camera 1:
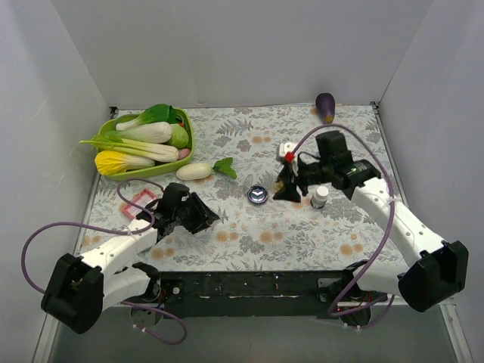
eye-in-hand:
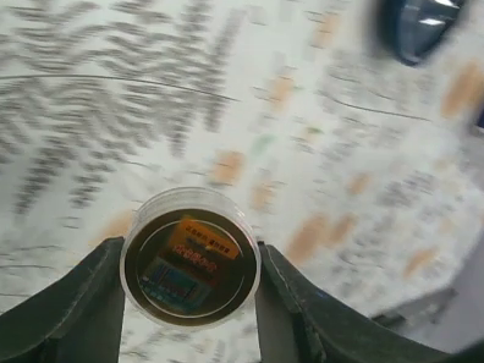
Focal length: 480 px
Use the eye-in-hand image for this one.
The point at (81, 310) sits 8.5 cm from the camera.
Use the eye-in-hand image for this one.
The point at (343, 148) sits 29.0 cm from the camera.
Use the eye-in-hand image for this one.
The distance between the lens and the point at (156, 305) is 11.3 cm.
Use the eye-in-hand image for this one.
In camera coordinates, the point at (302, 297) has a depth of 9.9 cm.
